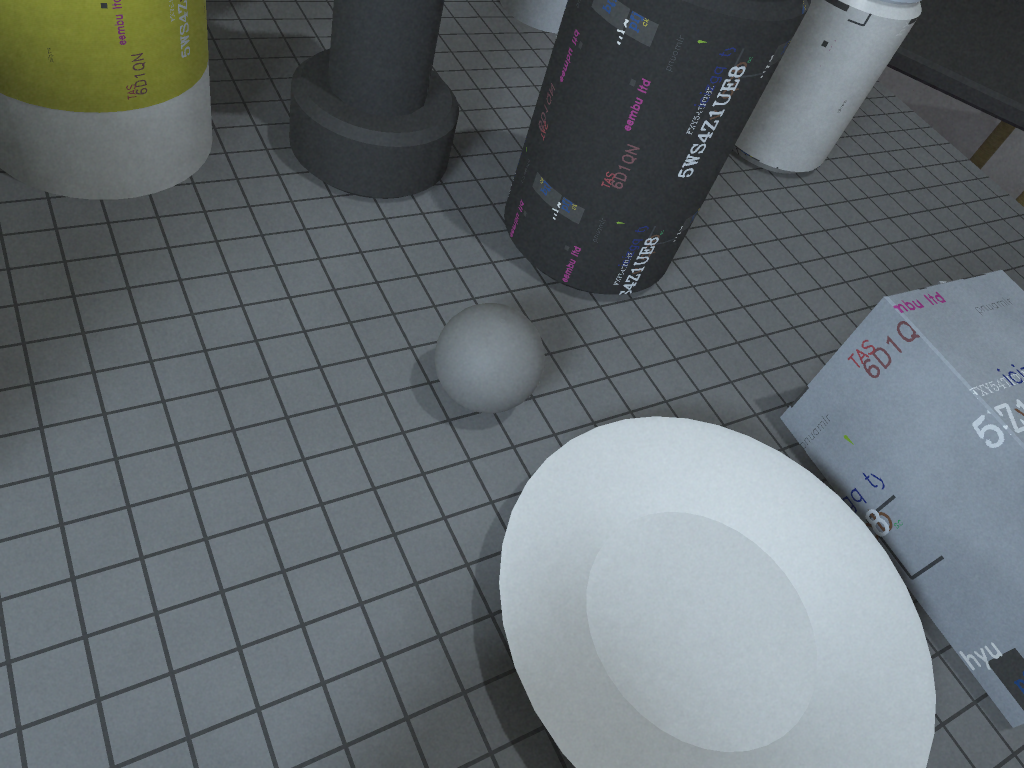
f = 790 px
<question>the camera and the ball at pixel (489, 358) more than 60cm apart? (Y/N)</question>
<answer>N.</answer>
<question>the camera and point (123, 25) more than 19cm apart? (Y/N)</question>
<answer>Y.</answer>
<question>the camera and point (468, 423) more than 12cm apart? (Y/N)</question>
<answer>Y.</answer>
